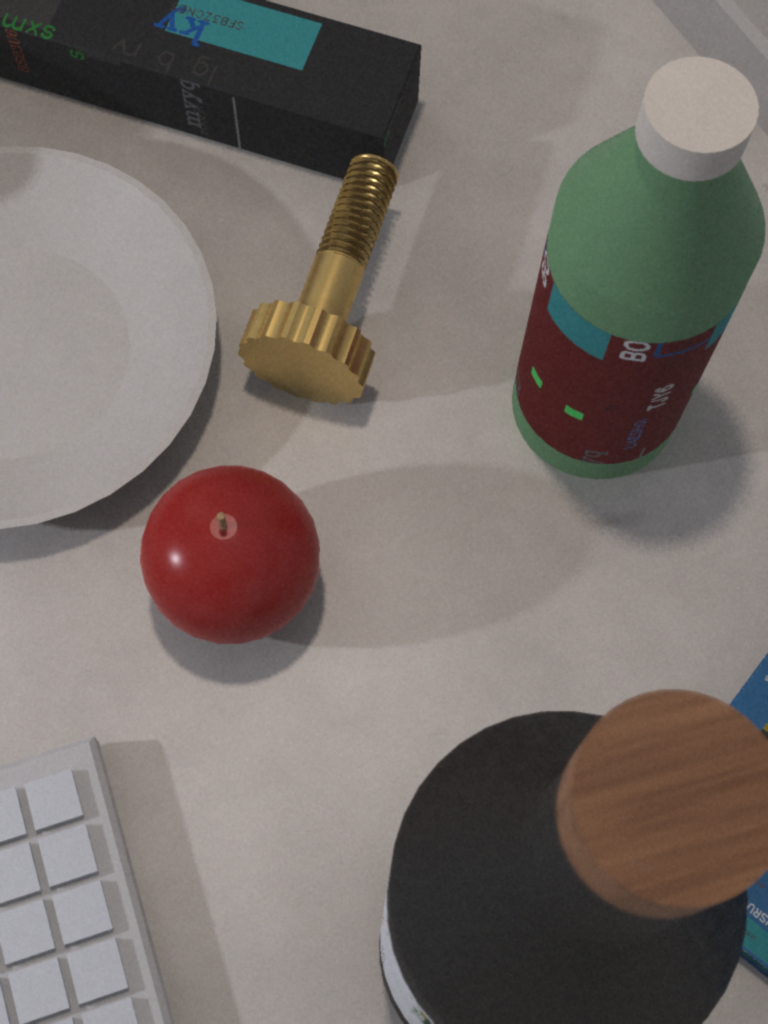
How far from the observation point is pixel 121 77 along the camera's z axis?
571 millimetres

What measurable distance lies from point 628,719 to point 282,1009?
0.309 m

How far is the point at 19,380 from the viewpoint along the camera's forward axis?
0.549 meters

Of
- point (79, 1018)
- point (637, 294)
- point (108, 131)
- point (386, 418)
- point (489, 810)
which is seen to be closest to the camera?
point (489, 810)

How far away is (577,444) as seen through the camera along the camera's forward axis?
51.7cm

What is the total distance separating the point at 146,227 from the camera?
1.828ft

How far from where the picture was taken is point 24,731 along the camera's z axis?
50.6cm

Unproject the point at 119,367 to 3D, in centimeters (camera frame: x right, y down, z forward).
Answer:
(-10.0, -5.5, 55.1)

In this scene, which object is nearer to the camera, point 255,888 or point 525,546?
point 255,888

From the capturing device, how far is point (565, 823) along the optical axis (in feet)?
0.686

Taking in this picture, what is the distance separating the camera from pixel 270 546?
0.476 metres

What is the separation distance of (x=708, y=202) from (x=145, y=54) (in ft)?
0.853

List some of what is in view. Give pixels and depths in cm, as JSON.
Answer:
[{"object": "bottle", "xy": [641, 274], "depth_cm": 41.5}]

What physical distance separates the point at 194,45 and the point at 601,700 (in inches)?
11.53

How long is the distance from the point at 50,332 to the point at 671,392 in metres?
0.236

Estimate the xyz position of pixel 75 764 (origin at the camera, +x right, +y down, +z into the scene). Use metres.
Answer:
(-0.103, 0.085, 0.489)

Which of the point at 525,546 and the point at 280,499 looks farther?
the point at 525,546

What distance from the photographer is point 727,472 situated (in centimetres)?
54.5
